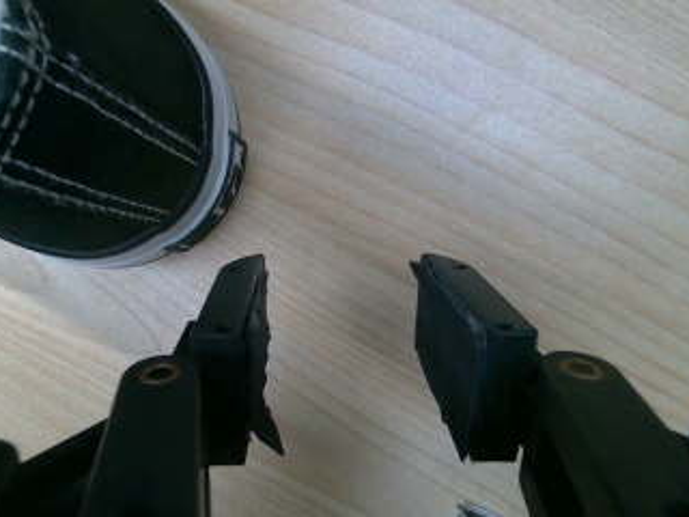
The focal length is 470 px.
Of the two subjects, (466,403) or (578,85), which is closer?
(466,403)

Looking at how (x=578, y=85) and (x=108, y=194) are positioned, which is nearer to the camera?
(x=108, y=194)

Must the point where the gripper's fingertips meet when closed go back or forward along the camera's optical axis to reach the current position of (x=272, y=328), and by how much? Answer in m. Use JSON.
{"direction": "forward", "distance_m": 0.024}

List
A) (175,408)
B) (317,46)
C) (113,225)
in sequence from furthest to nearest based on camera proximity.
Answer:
(317,46) → (113,225) → (175,408)

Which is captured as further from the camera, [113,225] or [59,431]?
[59,431]

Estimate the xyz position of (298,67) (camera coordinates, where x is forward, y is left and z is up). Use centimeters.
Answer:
(13.4, 1.4, 5.5)

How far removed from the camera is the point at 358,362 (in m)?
0.138

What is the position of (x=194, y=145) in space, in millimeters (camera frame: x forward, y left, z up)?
(97, 32, 24)

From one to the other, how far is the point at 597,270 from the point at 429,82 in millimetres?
72

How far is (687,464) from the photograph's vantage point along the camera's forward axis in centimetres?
5.4

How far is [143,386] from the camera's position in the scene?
6.3cm

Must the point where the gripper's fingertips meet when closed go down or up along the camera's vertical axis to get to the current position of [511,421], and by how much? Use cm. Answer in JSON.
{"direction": "down", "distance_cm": 1.9}

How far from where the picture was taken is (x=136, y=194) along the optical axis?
0.276 feet

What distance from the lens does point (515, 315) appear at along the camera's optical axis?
0.248 ft

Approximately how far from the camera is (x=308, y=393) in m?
0.138

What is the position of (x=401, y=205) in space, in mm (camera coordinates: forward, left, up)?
(136, -16, 15)

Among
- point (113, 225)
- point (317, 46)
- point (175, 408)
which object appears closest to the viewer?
point (175, 408)

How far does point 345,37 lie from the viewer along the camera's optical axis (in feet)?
0.440

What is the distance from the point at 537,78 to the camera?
5.37 inches

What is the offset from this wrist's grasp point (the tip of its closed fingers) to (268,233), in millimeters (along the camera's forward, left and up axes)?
(23, 22, 14)

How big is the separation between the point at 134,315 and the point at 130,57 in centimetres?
8.3

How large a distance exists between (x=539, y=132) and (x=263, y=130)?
0.257 ft

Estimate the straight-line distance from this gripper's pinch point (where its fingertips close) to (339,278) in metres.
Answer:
0.024

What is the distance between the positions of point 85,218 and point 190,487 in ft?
0.175

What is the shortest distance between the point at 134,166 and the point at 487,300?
65 millimetres

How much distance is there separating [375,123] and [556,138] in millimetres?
51

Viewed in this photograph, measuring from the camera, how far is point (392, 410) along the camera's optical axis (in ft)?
0.454
